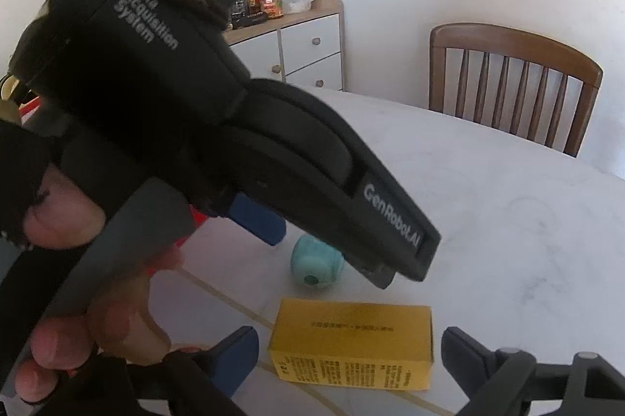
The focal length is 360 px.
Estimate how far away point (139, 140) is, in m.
0.065
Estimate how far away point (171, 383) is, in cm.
7.3
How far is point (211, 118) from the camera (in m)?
0.065
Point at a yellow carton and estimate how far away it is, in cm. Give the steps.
Pixel: (353, 347)
Opposite edges: (269, 340), (433, 349)
Size in the image = sqrt((433 - 269)^2 + (349 - 340)^2) = 164 px
Real size: about 7.0 cm
Distance from the camera = focal length * real size / size in the image = 360 * 7.0 / 164 = 15.4 cm
